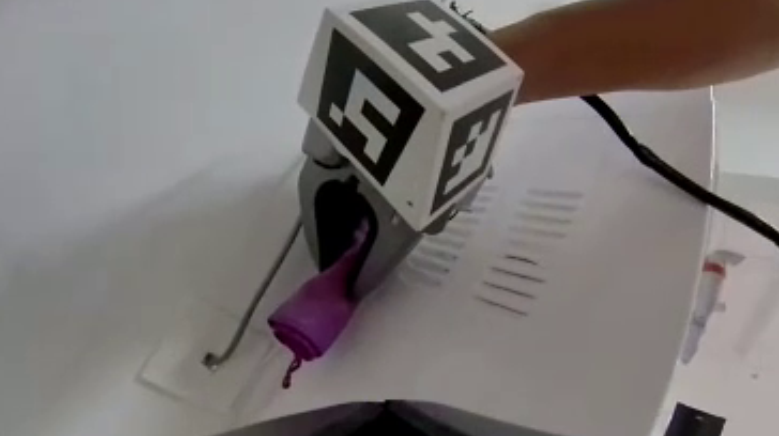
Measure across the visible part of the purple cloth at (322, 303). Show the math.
True span: about 4.3 cm
Endpoints: (304, 284), (345, 326)
Span in pixels = sqrt((345 - 304)^2 + (326 - 284)^2) = 59 px
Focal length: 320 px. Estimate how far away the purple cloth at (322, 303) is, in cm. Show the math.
Distance = focal length * true span / span in pixels = 320 * 4.3 / 59 = 23.3 cm
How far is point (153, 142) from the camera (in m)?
0.212
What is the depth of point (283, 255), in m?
0.291
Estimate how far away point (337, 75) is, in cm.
12.8
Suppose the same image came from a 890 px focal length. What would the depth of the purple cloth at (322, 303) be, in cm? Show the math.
Distance = focal length * true span / span in pixels = 890 * 4.3 / 59 = 64.9 cm
